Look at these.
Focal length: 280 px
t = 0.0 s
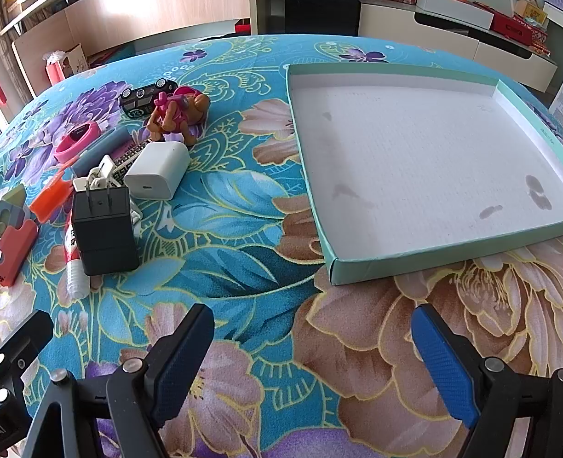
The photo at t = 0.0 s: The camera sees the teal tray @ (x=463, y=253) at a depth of 14.3 centimeters.
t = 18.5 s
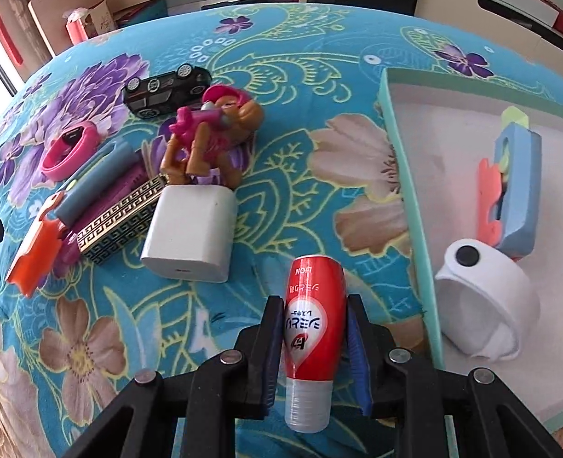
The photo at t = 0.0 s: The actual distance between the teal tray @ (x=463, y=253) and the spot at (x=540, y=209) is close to 13.0 centimeters.
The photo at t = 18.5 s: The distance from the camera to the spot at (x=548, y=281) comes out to 11.2 centimeters.
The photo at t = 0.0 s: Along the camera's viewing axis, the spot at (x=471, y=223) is 17.3 centimeters out.
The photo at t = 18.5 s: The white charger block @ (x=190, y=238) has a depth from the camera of 12.3 centimeters.
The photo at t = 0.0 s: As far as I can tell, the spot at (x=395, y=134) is 23.1 centimeters from the camera.
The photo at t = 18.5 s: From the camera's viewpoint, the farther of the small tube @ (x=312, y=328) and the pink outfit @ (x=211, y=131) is the pink outfit.
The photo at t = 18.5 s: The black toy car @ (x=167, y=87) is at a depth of 17.7 centimeters.
